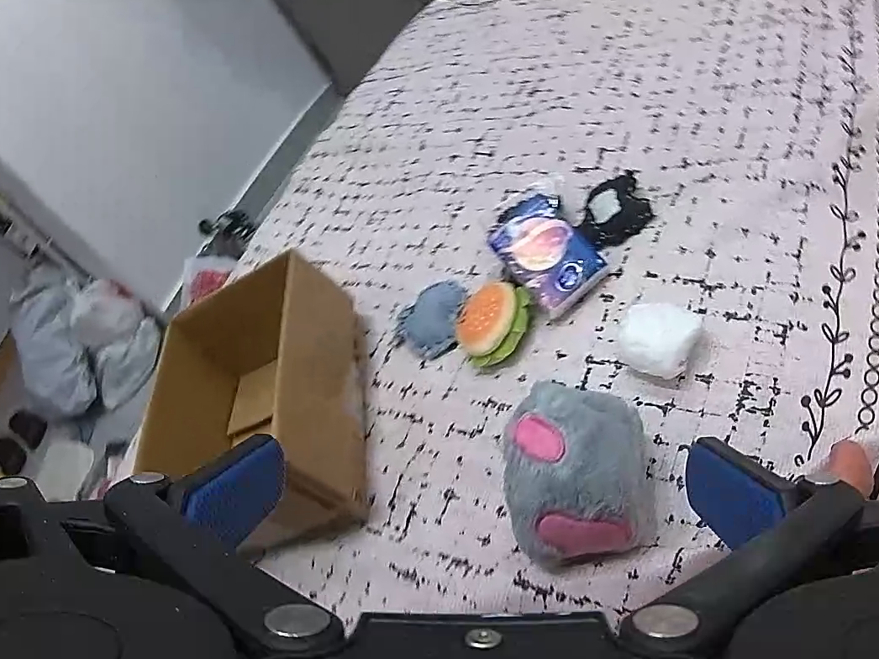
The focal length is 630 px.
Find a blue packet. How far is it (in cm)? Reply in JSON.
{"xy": [546, 255], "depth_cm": 41.1}
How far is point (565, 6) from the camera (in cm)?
69.9
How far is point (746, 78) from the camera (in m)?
0.477
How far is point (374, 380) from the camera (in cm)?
48.2
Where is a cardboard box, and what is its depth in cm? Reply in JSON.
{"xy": [256, 328], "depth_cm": 51.9}
